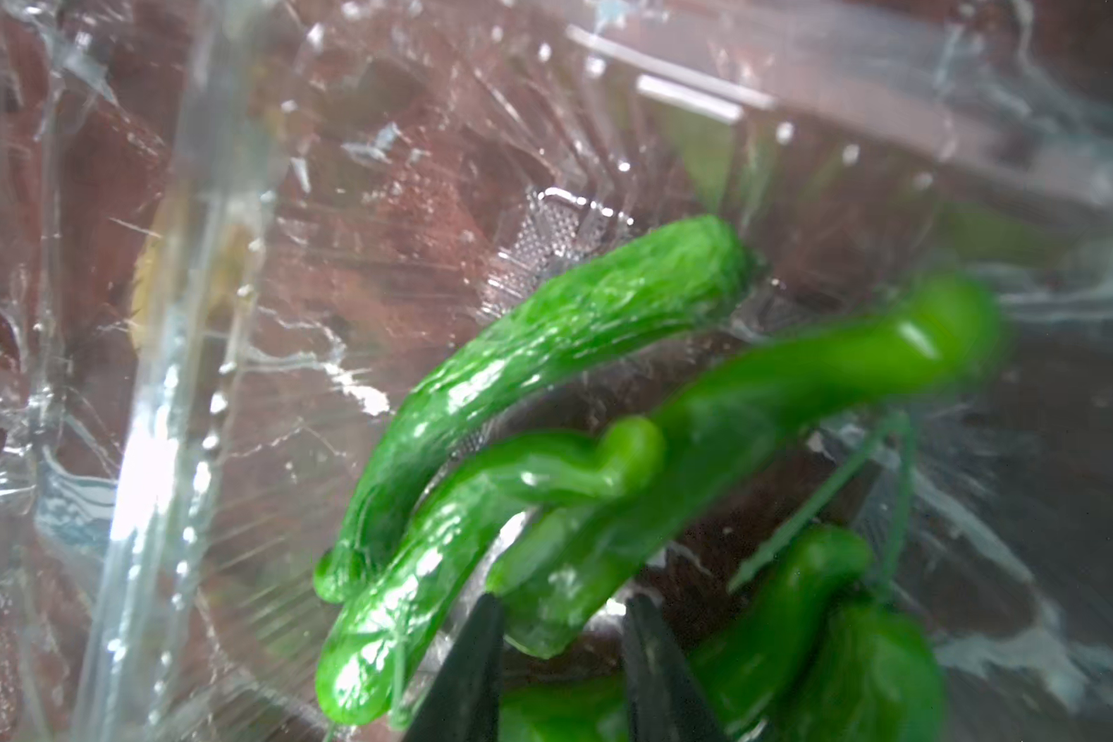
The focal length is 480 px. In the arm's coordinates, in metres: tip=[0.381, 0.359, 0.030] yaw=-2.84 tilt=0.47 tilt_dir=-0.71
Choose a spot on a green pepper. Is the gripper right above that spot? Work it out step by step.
Green pepper: pixel (663, 285)
Where the gripper would land: (562, 618)
Offset right in the picture ~ 0.019 m
Offset up in the picture ~ 0.061 m
Picture right, in the arm's axes = (cos(yaw), sin(yaw)) = (cos(-2.84), sin(-2.84)) = (-0.955, -0.297)
Picture up, in the arm's axes = (-sin(yaw), cos(yaw)) = (0.297, -0.955)
Move = offset right * picture right + offset up * picture up = 0.019 * (-0.955, -0.297) + 0.061 * (0.297, -0.955) = (0.000, -0.064) m
New position = tip + move = (0.381, 0.359) + (0.000, -0.064) = (0.381, 0.295) m
Length of the move = sqrt(0.000**2 + (-0.064)**2) = 0.064 m
Lined up (within 0.02 m)? 0.064 >= 0.02, so no
